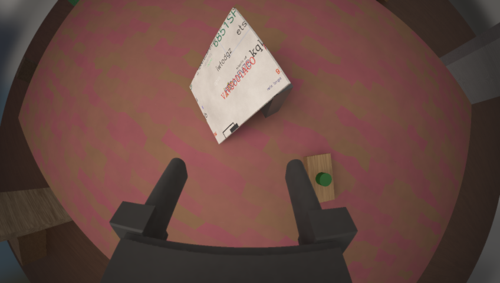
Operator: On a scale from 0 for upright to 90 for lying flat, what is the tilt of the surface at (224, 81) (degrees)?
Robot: approx. 37°
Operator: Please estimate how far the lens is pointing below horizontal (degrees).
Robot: approx. 85°
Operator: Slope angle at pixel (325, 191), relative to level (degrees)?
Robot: approx. 0°
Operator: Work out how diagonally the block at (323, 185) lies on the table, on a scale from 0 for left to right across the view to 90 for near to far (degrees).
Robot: approx. 83°
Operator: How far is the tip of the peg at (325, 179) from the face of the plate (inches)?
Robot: approx. 1 inch
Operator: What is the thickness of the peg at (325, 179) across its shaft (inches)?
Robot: approx. 1 inch
